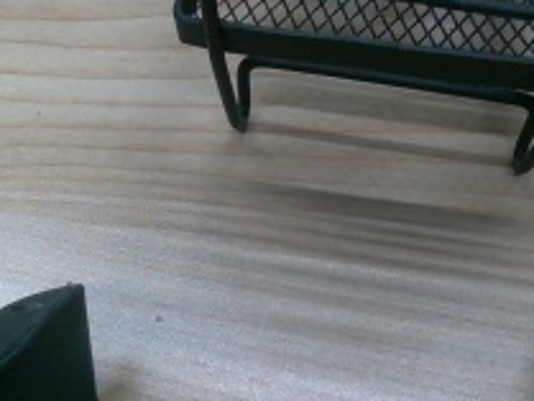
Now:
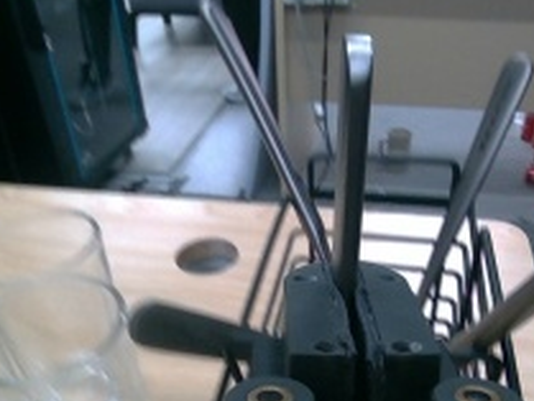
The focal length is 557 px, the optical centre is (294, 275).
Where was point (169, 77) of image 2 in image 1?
out of view
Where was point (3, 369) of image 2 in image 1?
out of view
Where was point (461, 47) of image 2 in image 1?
out of view
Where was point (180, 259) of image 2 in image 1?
out of view
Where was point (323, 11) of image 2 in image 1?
out of view
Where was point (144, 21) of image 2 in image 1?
out of view
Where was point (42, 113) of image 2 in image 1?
out of view
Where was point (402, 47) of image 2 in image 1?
out of view
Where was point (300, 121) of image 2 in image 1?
out of view
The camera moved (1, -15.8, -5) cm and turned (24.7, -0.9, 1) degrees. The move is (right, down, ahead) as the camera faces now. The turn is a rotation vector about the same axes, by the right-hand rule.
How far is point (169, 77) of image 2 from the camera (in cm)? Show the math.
Match in image 1: out of view, so can't triangulate
Estimated depth ≈ 281.3 cm
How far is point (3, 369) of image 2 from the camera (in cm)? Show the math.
Match in image 1: out of view, so can't triangulate
Estimated depth ≈ 22.9 cm
